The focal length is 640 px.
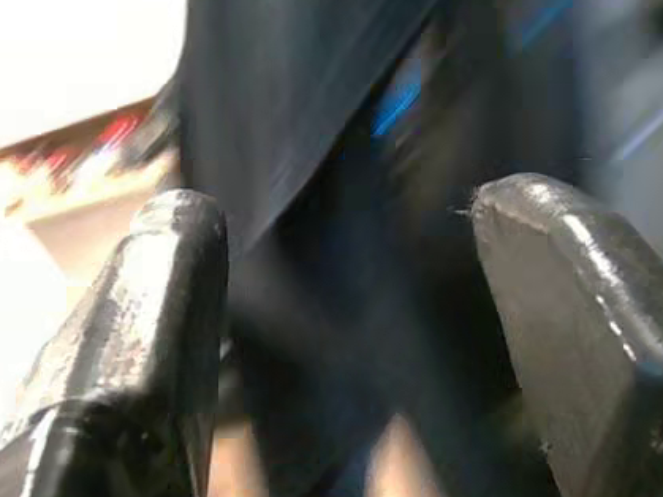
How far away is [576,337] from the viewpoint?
70mm

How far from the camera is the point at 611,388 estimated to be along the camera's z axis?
0.211 feet

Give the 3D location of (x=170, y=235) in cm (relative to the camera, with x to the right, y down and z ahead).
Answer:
(-1.9, -0.2, 7.4)

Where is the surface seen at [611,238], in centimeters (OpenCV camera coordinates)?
(3.1, -0.1, 7.1)

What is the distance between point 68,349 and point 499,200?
58 millimetres

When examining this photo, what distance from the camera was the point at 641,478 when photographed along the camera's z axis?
0.212 ft

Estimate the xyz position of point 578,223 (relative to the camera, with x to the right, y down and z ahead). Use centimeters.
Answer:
(2.8, -0.3, 7.3)

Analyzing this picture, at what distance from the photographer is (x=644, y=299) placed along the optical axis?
6.4 centimetres

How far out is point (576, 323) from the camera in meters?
0.070

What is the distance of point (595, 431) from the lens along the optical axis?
68mm

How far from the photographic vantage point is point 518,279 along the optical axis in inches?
3.38

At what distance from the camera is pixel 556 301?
0.243 ft

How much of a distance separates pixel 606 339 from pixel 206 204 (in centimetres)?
5.1

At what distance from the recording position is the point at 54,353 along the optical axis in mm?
62
